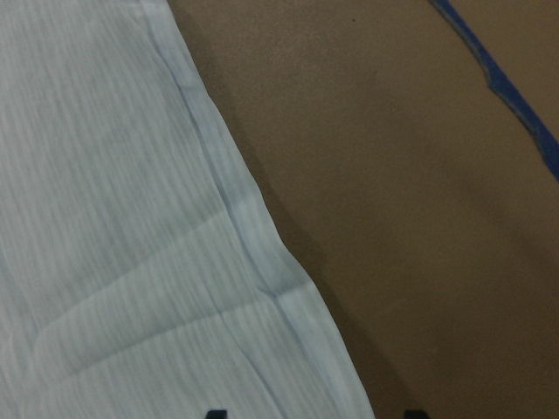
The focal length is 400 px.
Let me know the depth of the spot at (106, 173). 20.0 centimetres.
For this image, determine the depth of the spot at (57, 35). 21.7 centimetres.
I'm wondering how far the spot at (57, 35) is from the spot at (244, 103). 11.3 centimetres.
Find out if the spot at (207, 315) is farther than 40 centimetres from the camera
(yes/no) No.
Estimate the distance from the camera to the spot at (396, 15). 19.5 centimetres.
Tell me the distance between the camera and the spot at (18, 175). 20.6 centimetres.
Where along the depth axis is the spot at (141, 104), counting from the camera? 20.4 centimetres.
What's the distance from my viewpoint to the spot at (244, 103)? 19.8 centimetres.
